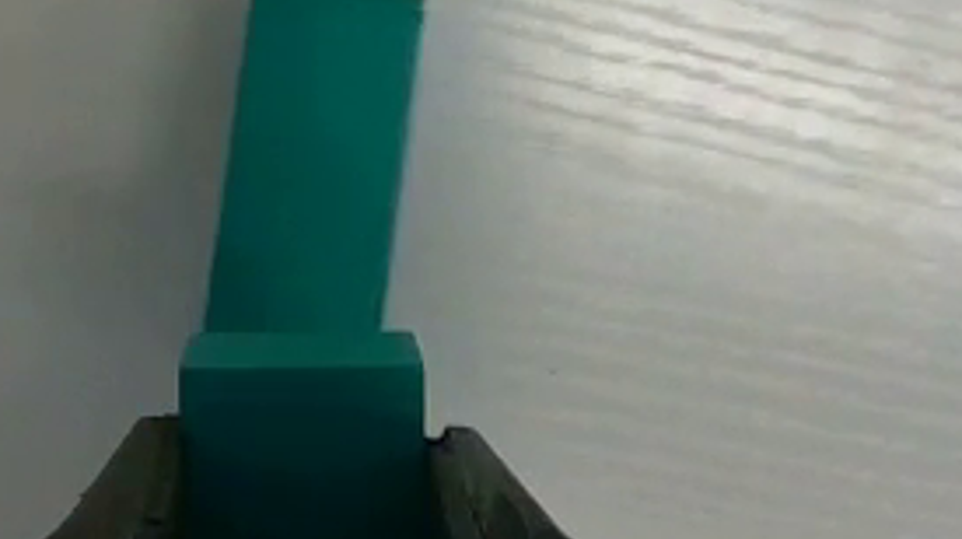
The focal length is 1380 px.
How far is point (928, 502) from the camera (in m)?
0.239
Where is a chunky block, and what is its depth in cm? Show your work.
Pixel: (323, 96)
Opposite edges: (232, 149), (401, 173)
Apparent size = √((401 - 232)² + (173 - 149)²) = 171 px
True size ≈ 2.5 cm
Distance from the camera = focal length · true size / apparent size = 1380 · 2.5 / 171 = 20.2 cm
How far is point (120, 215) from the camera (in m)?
0.241
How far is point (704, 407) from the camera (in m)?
0.239
